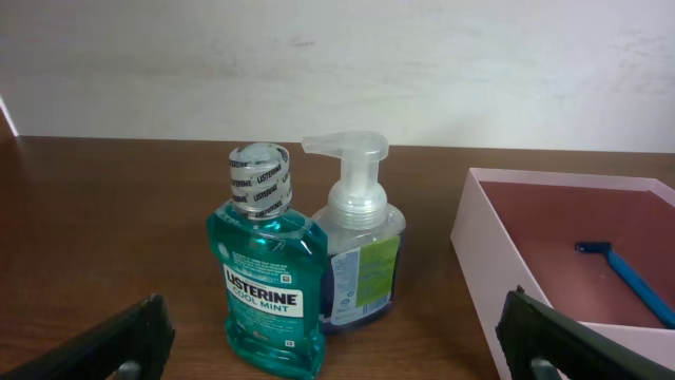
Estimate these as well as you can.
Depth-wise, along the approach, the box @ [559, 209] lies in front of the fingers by 0.25 metres.
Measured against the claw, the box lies right.
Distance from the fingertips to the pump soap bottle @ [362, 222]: 0.14 metres.
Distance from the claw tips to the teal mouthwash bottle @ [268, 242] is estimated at 0.10 metres.
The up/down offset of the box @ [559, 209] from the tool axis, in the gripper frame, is 0.11 metres down.
